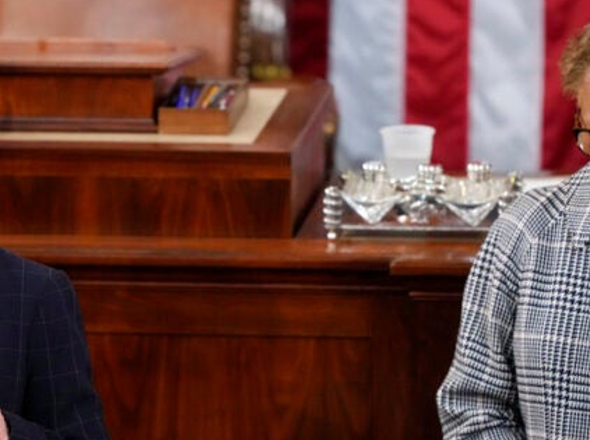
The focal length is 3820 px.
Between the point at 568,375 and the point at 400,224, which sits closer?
the point at 568,375

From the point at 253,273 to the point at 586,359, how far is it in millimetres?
1849

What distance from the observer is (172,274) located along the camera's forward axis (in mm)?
7554

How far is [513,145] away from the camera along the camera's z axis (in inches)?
462

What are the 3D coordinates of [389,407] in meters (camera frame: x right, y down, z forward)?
(0.18, 0.37, 7.47)

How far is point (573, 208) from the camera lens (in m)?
5.92

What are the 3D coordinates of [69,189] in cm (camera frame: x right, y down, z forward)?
(-47, -6, 788)

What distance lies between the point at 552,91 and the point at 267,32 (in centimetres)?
107

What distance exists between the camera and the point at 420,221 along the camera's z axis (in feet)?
25.9

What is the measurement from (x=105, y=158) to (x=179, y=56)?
1.16 meters

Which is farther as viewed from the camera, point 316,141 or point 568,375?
point 316,141

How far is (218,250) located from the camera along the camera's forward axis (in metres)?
7.56

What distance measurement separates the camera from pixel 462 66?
1168 centimetres

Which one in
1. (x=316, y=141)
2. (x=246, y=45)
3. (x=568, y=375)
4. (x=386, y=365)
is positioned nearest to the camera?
(x=568, y=375)

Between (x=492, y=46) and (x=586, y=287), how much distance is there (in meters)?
5.85

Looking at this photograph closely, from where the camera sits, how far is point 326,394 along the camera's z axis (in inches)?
296

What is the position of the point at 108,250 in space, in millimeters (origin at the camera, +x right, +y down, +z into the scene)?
(-370, 61, 7564)

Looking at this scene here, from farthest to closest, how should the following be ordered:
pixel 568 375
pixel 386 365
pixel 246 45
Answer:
pixel 246 45
pixel 386 365
pixel 568 375

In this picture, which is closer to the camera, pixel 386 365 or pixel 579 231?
pixel 579 231

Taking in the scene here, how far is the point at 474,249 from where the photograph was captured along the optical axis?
7564 mm

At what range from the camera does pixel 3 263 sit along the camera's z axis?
20.0 ft

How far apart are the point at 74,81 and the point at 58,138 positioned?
292 mm

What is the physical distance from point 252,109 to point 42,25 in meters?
1.80
